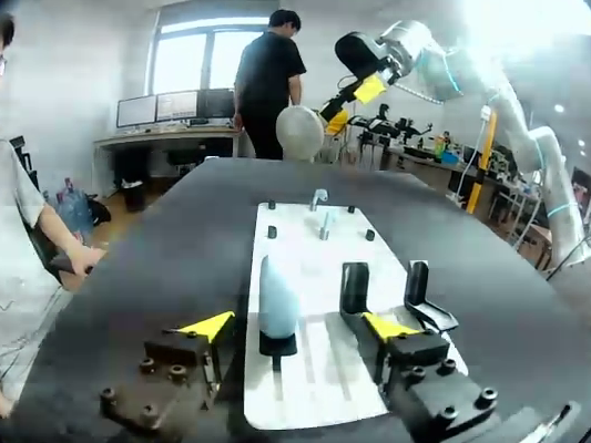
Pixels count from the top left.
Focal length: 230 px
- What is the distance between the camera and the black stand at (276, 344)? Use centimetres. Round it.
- I'd estimate 12 centimetres.
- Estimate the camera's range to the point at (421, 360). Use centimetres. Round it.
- Roughly 6 centimetres from the viewpoint.
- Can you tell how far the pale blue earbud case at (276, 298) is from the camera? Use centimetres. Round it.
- Somewhere near 12 centimetres.
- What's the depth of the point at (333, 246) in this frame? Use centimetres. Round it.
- That's 26 centimetres.
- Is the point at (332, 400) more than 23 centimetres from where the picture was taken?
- no
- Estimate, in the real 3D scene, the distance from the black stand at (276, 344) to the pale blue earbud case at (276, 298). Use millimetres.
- ~28 millimetres
